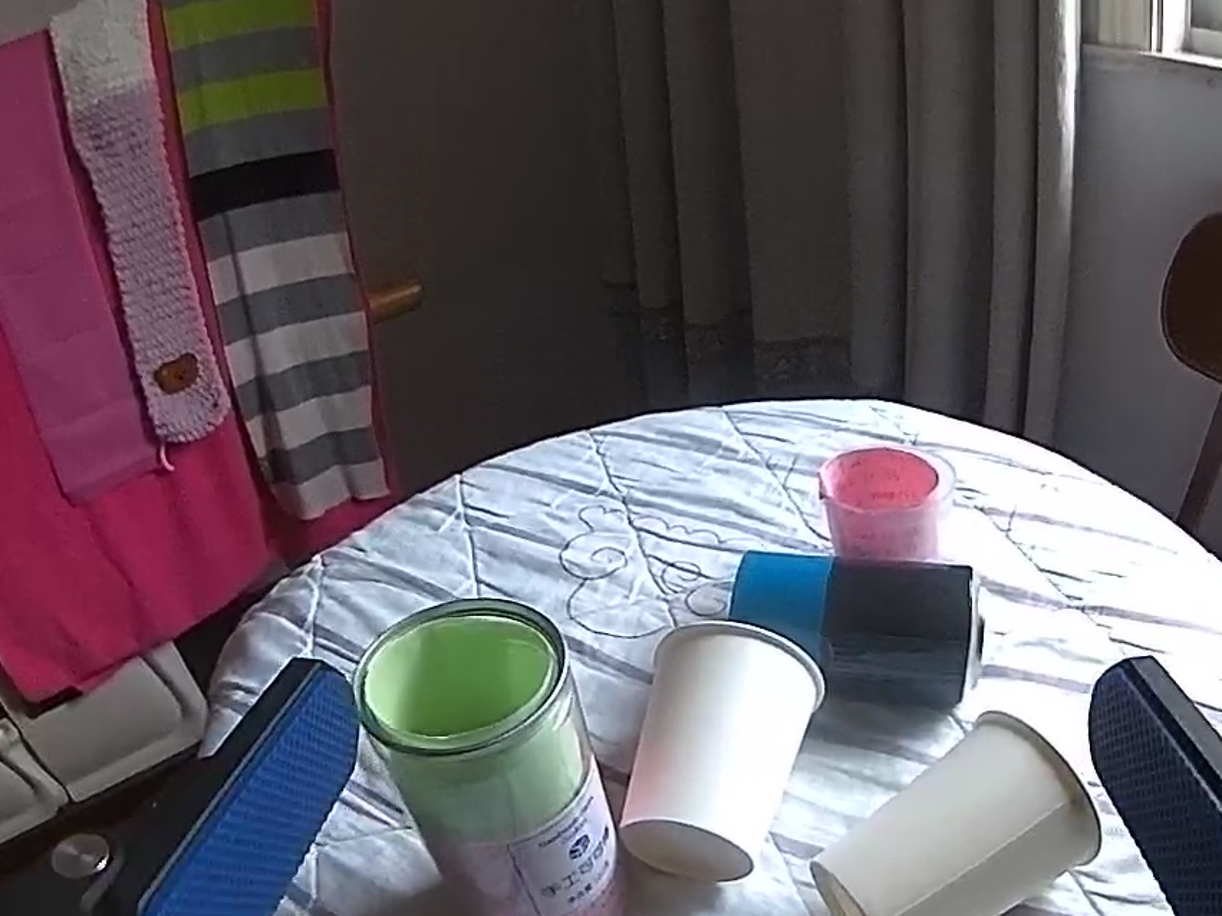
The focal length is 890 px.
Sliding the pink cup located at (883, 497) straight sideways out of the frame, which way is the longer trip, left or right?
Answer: left
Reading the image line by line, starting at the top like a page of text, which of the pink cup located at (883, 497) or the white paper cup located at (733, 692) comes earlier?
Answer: the pink cup
